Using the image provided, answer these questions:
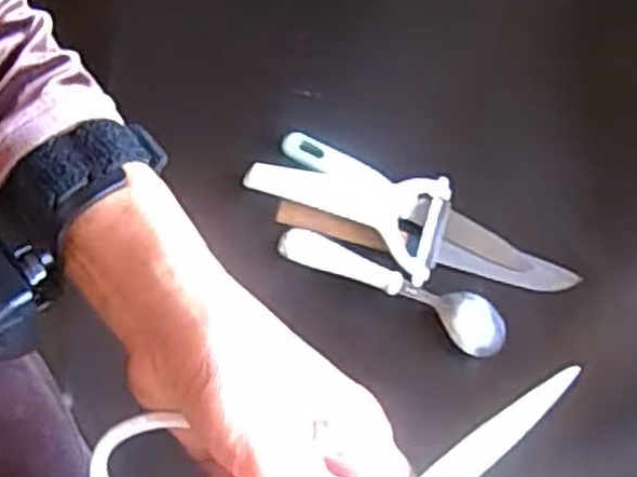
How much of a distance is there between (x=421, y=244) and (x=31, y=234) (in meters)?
0.303

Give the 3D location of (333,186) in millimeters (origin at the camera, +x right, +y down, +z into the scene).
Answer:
(10, -35, 576)

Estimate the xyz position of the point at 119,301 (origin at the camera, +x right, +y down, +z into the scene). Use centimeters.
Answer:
(-7.2, 2.3, 30.9)

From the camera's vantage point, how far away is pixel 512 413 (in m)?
0.325

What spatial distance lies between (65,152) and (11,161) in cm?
2.5

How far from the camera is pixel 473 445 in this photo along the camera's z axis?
12.70 inches

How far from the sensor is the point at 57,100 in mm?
323

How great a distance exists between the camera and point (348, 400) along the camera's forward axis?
1.032ft

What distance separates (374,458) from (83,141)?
0.517ft

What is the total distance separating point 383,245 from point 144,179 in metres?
0.270

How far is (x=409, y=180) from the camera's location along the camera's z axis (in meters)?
0.577

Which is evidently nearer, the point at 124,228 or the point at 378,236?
the point at 124,228

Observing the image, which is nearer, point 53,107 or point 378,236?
point 53,107

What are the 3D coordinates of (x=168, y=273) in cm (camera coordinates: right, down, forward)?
(-5.2, 1.2, 29.9)

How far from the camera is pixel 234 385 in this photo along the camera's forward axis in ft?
0.938

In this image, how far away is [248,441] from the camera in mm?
282

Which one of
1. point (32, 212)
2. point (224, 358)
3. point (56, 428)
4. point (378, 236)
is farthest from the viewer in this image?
point (378, 236)

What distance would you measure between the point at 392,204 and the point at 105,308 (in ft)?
0.960

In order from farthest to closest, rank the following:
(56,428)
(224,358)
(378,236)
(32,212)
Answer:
(378,236)
(56,428)
(32,212)
(224,358)

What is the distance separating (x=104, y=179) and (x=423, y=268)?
0.294 metres

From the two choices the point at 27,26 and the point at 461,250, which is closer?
the point at 27,26

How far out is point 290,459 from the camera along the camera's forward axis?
0.289m

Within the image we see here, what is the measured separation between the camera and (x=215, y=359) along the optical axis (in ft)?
0.933
